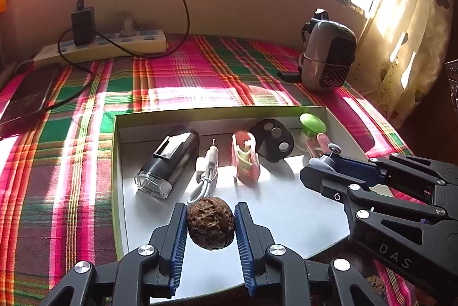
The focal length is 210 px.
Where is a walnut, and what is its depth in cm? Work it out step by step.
Location: (210, 224)
Edges: (209, 250), (212, 196)
Apparent size = √((212 - 209)² + (250 - 196)²) = 54 px
Real size ≈ 3.0 cm
Distance from the camera = focal length × real size / apparent size = 210 × 3.0 / 54 = 11.7 cm
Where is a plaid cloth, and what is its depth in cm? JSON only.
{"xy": [36, 196], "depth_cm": 14.1}
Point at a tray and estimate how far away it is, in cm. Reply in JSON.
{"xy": [279, 217], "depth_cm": 16.8}
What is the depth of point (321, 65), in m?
0.299
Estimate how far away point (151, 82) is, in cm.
27.5
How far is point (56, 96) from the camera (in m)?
0.233
